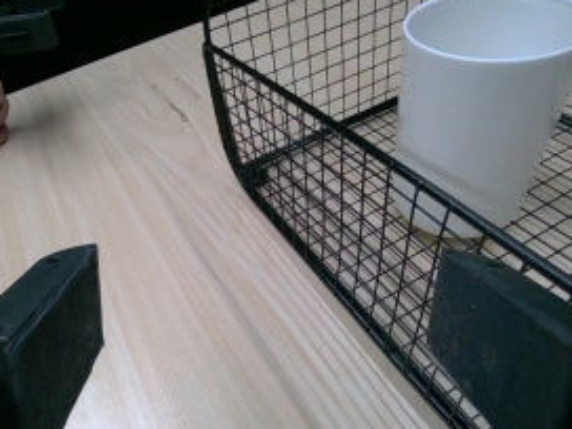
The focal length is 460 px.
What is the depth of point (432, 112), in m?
0.20
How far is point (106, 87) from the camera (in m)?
0.47
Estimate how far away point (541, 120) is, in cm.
18.6
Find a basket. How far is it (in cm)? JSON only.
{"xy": [318, 64], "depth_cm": 42.7}
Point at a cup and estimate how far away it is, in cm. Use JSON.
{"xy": [497, 43], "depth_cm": 22.4}
